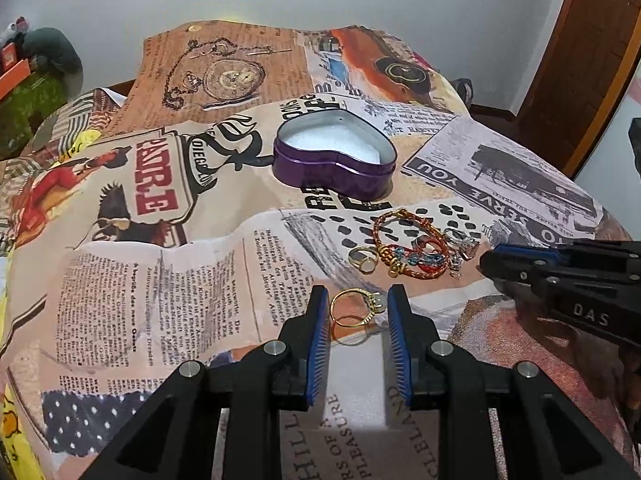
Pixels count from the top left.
Q: open gripper how much for the purple heart-shaped tin located at (334, 150)? (in inches)
A: 3.8 inches.
Q: How far from the camera would you say the purple heart-shaped tin located at (334, 150) is? (in inches)
A: 8.2 inches.
